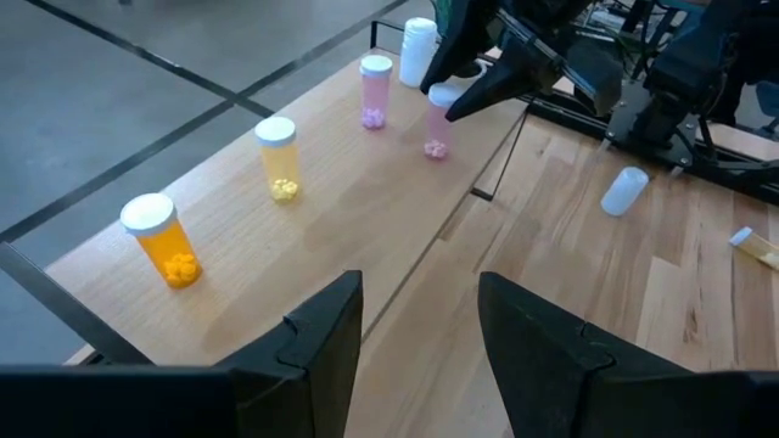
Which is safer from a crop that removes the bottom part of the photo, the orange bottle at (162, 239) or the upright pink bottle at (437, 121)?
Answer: the upright pink bottle
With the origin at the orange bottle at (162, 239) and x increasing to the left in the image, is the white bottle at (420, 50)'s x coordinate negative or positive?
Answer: negative
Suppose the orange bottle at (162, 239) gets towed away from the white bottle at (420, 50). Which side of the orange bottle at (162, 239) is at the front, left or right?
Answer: left
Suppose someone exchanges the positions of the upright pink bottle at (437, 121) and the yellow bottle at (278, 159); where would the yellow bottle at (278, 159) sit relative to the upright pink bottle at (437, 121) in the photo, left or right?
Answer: right
